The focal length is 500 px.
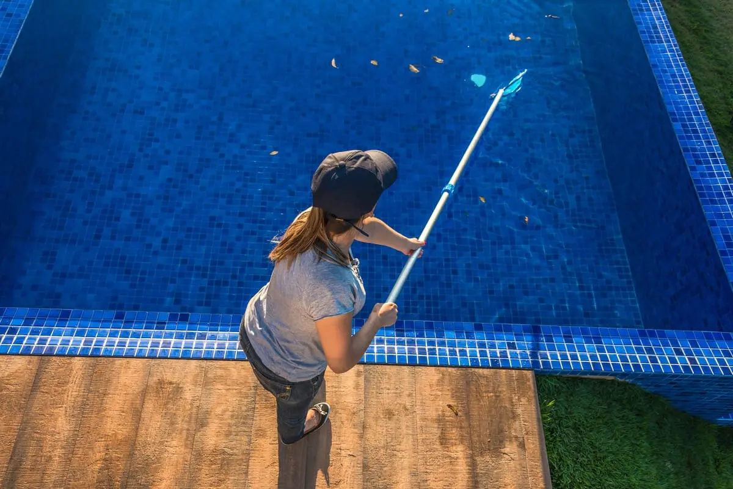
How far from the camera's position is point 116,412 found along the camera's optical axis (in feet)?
9.82

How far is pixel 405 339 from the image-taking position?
133 inches

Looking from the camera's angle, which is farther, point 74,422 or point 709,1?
point 709,1

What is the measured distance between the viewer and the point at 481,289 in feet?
14.9

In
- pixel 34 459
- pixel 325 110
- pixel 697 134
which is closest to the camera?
pixel 34 459

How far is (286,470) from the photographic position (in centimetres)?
291

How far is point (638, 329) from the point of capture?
11.3 feet

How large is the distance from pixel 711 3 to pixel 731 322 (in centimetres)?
443

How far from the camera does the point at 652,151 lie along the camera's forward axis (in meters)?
4.54

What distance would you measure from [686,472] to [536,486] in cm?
120

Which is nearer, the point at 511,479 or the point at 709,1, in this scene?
the point at 511,479

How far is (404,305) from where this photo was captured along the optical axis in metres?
4.46

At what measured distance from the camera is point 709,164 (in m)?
4.02

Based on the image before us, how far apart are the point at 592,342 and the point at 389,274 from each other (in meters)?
1.82

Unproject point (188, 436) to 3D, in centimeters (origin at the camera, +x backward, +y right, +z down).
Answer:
(-296, -107, 115)

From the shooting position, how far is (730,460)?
3.44m

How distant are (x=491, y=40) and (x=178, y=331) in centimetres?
484

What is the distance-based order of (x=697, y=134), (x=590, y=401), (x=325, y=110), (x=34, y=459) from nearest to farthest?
(x=34, y=459), (x=590, y=401), (x=697, y=134), (x=325, y=110)

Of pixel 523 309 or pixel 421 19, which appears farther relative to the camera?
pixel 421 19

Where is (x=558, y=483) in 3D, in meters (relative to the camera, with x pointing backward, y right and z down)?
(-3.06, 1.19, 1.48)

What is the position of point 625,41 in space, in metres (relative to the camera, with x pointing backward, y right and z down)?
(-5.11, 2.67, -2.09)

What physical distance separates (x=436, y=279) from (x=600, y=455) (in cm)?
192

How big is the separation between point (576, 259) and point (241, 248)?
3.16 m
